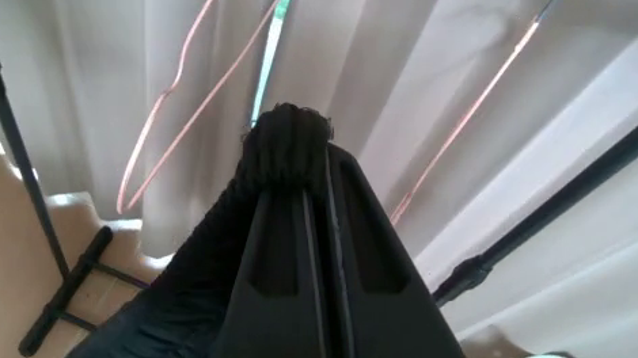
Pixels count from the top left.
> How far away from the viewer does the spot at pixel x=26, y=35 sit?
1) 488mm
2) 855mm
2
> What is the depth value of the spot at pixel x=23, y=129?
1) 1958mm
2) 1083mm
2
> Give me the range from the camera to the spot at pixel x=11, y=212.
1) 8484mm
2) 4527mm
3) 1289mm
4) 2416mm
3
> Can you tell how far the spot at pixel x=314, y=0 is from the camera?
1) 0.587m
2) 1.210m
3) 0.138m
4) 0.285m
1
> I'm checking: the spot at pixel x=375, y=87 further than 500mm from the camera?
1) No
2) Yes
2
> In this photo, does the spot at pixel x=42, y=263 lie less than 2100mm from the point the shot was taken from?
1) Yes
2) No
1
